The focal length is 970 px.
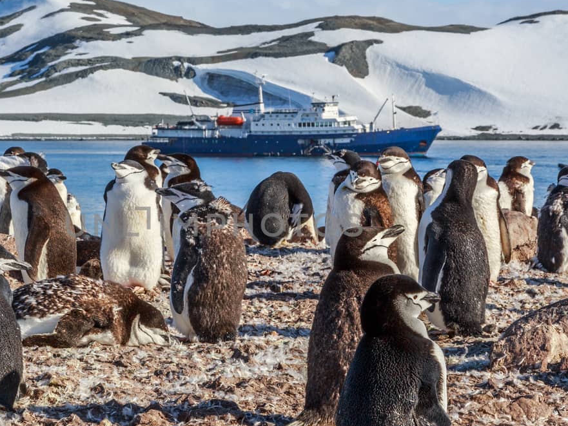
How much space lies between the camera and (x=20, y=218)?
7718 millimetres

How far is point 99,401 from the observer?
470 cm

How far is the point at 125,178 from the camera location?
7819 mm

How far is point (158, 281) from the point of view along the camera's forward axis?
8.10m

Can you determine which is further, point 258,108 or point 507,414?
point 258,108

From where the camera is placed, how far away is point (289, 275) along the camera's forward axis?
28.6 ft

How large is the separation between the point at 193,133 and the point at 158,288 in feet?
162

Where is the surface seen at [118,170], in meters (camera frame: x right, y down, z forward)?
(-1.35, -0.35, 7.86)

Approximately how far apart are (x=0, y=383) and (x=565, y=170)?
714 centimetres

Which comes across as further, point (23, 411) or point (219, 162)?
point (219, 162)

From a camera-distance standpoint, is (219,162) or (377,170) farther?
(219,162)

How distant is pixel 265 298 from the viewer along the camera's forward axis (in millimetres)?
7583

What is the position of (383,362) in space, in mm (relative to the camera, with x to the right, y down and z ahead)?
(347, 525, 3429)

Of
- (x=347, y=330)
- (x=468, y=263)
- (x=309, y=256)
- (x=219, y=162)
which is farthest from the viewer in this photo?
(x=219, y=162)

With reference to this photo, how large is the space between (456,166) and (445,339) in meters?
1.21

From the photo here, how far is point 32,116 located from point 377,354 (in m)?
75.1

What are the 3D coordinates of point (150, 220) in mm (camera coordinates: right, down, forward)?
(-1074, 62, 7750)

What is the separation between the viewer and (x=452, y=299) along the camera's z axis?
6181 millimetres

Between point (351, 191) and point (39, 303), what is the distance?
3.20 m

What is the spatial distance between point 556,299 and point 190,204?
3.12m

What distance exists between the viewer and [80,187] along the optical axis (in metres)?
28.4

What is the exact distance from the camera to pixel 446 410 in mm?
3521

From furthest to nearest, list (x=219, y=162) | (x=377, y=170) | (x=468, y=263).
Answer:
(x=219, y=162) → (x=377, y=170) → (x=468, y=263)
